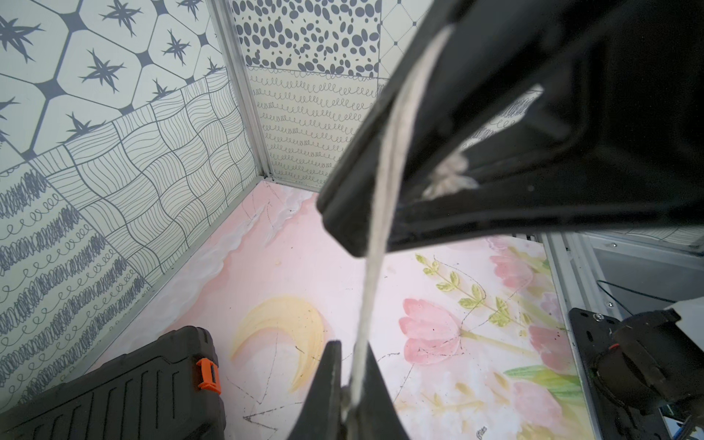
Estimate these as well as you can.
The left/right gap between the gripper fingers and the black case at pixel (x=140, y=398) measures 243 mm to the left.
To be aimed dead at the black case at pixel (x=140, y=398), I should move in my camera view down.
